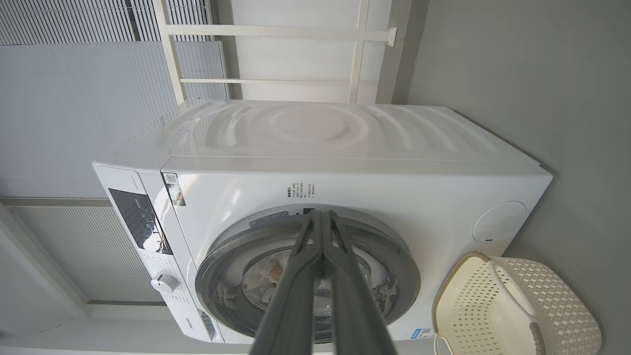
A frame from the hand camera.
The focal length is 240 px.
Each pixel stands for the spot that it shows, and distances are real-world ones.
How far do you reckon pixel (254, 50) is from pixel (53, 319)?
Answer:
Approx. 88.4 in
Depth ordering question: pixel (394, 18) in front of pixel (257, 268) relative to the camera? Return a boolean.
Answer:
False
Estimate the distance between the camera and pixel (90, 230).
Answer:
Approx. 54.6 in
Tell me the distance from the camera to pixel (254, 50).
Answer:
Approx. 39.7 in
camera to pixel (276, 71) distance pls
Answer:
Approx. 41.5 in
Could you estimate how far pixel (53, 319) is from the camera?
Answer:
Approx. 60.4 in
